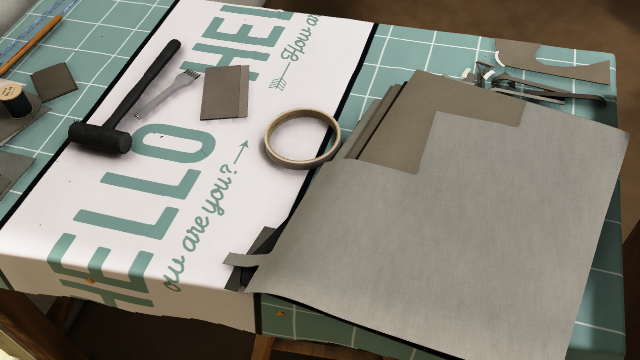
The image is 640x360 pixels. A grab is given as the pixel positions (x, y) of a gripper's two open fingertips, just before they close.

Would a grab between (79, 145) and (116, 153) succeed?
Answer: No

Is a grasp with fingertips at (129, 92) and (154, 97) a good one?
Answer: Yes

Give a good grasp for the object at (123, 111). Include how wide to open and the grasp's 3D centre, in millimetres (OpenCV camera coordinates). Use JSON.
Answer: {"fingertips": [[126, 91], [156, 96]], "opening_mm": 41, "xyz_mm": [-216, -104, 682]}

